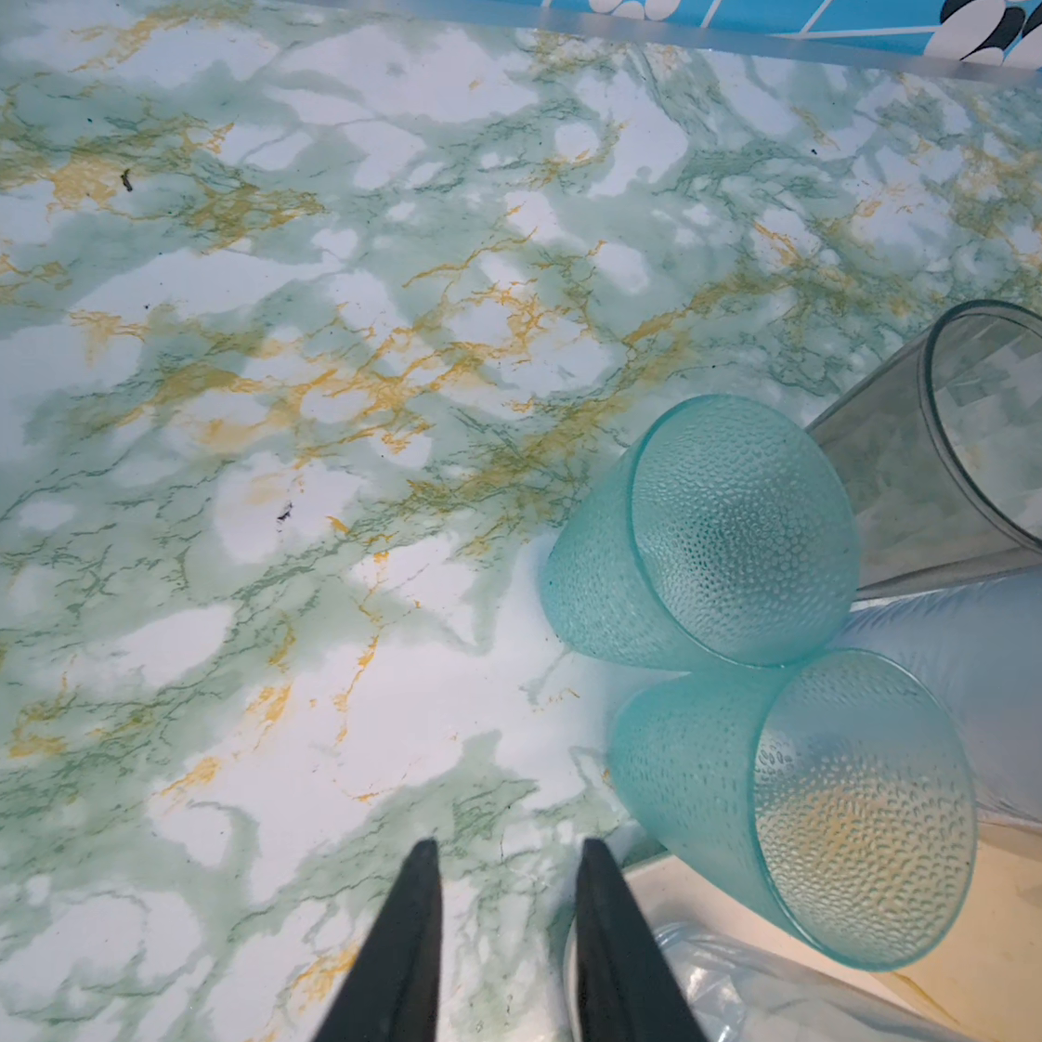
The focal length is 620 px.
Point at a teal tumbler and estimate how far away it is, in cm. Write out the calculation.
Location: (705, 556)
Endpoints: (614, 470), (808, 654)
Size in the image = sqrt((808 - 614)^2 + (654 - 470)^2) = 267 px
Real size: about 7.5 cm
Depth = focal length * real size / size in the image = 620 * 7.5 / 267 = 17.4 cm
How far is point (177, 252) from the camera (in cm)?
27.5
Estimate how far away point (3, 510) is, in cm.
23.4
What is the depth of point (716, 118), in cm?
38.8
